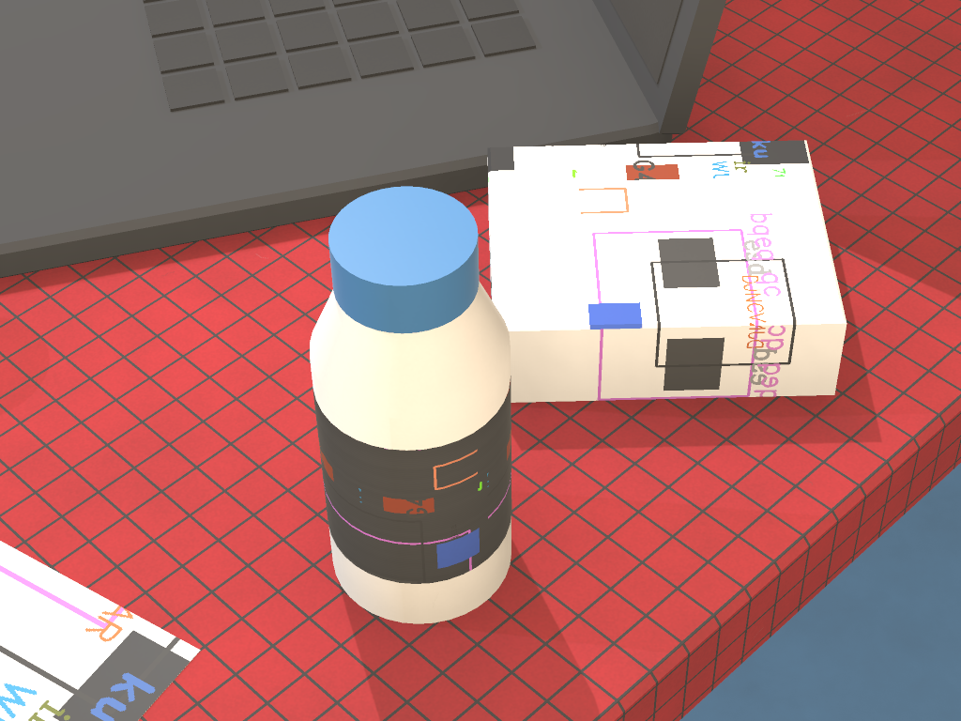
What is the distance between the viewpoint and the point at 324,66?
0.564 m

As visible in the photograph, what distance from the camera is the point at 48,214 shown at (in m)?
0.520

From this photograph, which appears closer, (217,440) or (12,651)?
(12,651)

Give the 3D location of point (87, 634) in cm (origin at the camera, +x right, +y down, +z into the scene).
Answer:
(-9.0, 6.3, 43.4)

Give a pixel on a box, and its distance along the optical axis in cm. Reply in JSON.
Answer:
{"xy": [663, 271], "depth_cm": 47.8}

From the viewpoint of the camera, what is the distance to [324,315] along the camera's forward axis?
0.394m

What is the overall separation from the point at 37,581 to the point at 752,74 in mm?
270

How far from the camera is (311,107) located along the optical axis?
0.552 m

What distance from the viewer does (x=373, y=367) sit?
382 millimetres

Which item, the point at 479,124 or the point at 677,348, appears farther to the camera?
the point at 479,124

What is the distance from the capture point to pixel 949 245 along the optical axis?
0.523 m

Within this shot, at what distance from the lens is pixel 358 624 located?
435 millimetres

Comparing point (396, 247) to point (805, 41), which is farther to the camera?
point (805, 41)

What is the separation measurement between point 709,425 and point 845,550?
0.046 metres

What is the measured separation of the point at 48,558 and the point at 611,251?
15.9 centimetres

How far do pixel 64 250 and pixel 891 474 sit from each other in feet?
0.749

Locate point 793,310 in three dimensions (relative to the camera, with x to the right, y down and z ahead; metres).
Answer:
(0.077, -0.012, 0.467)

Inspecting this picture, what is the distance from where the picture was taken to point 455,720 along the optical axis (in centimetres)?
41.7
